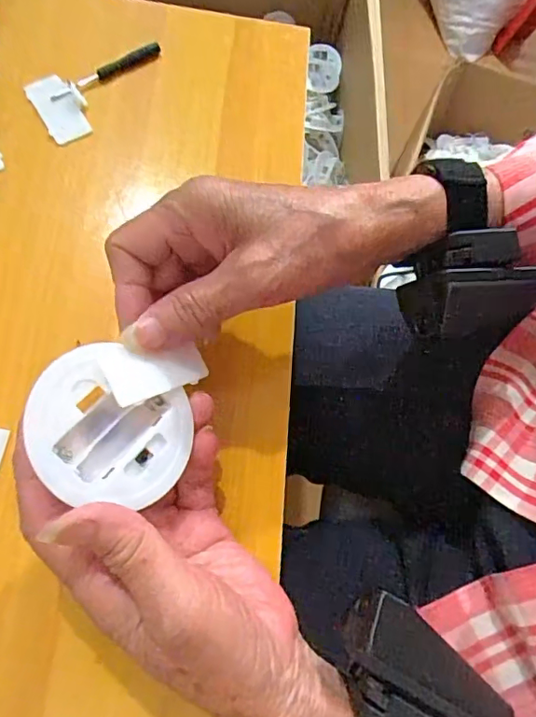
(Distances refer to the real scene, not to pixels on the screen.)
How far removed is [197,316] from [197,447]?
5.9 centimetres

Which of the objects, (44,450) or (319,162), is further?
(319,162)

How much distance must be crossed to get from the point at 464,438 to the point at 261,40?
0.30 m

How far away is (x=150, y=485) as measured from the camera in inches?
8.35

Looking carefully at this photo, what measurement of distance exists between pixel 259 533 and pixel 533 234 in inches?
7.75

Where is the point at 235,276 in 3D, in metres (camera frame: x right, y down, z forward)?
(-0.013, -0.033, 0.210)

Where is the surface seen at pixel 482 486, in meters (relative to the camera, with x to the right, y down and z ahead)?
(0.115, 0.069, 0.281)

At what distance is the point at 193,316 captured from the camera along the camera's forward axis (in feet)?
0.72

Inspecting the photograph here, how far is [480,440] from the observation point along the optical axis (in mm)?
293

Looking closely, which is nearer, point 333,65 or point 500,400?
point 500,400

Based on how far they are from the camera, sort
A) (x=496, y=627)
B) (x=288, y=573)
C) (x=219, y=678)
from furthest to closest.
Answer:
(x=288, y=573)
(x=496, y=627)
(x=219, y=678)

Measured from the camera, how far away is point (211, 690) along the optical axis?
193 millimetres

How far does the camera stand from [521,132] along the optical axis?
0.85 metres

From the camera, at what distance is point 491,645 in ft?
0.87

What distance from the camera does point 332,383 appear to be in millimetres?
334

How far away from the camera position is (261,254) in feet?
0.69

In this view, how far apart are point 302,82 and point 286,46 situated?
2.7cm

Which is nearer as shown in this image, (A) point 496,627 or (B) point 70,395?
(B) point 70,395

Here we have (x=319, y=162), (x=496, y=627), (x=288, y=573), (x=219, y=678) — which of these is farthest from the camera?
(x=319, y=162)

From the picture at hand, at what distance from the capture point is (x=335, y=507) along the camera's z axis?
36.7 centimetres

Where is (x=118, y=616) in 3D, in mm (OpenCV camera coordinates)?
(-55, 95, 195)

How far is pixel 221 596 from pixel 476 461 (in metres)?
0.16

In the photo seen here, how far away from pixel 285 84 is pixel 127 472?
0.31 m
